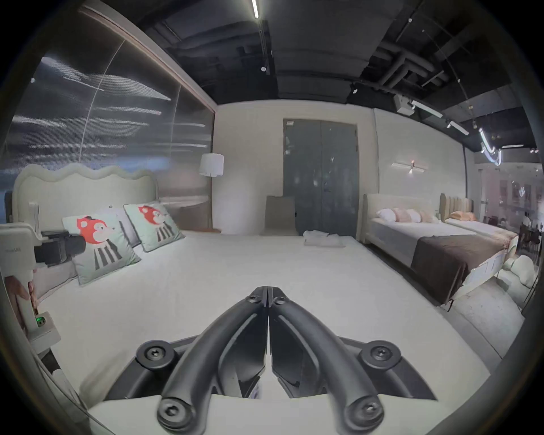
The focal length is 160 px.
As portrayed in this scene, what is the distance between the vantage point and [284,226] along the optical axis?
201.0cm

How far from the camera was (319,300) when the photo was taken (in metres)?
0.511

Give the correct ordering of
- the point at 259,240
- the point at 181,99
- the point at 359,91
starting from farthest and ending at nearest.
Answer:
the point at 359,91 > the point at 181,99 > the point at 259,240

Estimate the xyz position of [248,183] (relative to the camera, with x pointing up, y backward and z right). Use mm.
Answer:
(641, -2869, -438)

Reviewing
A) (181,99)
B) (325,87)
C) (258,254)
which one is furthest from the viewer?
(325,87)

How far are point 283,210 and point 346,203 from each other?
4.853 ft

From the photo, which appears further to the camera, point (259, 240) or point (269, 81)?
point (269, 81)

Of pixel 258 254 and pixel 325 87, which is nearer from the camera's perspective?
pixel 258 254

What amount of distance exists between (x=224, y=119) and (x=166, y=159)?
169.4 centimetres

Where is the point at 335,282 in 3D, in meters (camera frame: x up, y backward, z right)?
(-0.276, -0.630, 0.273)

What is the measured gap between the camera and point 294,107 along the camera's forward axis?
2.608m

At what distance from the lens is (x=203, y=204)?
2.669 meters

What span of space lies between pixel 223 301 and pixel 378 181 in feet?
10.771

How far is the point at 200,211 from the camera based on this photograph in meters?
2.599

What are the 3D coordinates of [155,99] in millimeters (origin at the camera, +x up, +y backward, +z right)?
(1397, -1213, -1372)

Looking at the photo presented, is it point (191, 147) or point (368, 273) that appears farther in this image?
point (191, 147)

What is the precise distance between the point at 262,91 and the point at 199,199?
8.071ft

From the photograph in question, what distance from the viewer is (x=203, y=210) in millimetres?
2706

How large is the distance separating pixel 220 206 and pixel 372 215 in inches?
111.00

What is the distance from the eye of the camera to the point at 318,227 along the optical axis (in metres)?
2.915

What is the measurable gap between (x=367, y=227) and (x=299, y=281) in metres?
2.552

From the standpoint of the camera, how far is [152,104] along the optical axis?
3.897 ft

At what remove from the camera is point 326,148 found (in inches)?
105.72
